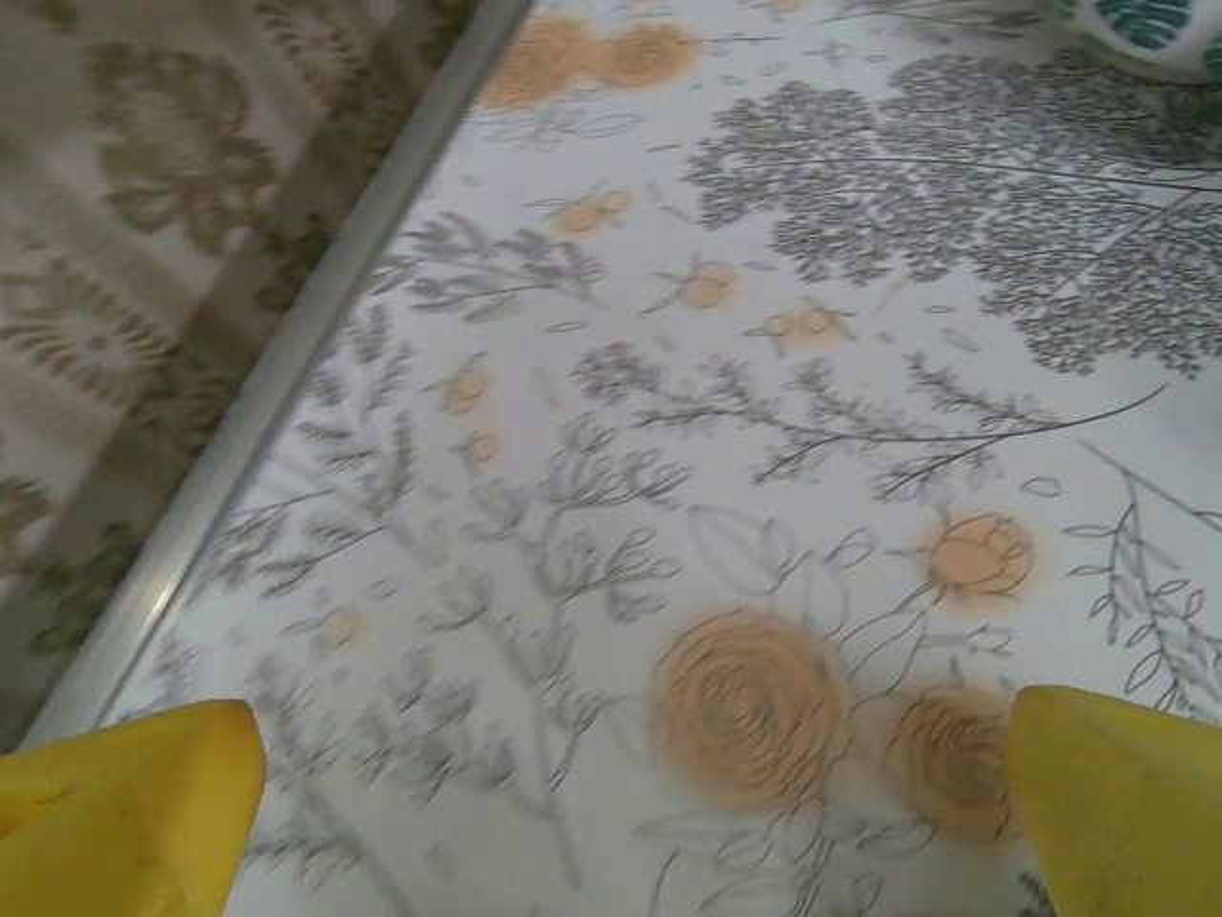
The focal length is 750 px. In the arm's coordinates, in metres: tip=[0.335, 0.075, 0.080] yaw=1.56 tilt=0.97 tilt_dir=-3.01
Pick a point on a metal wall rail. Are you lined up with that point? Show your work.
Metal wall rail: pixel (287, 383)
Where the gripper would land if it went straight down: (698, 779)
Error right in the picture ≈ -0.117 m
Error up in the picture ≈ 0.114 m
Picture right, in the arm's axes = (cos(yaw), sin(yaw)) = (cos(1.56), sin(1.56)) = (0.011, 1.000)
Picture up, in the arm's axes = (-sin(yaw), cos(yaw)) = (-1.000, 0.011)
Move = error right · picture right + error up · picture up = -0.117 · (0.011, 1.000) + 0.114 · (-1.000, 0.011) = (-0.115, -0.116) m
Target = tip + move = (0.335, 0.075) + (-0.115, -0.116) = (0.220, -0.041) m
Distance to move = √((-0.115)² + (-0.116)²) = 0.163 m
Lined up (within 0.02 m)? 0.163 ≥ 0.02, so no
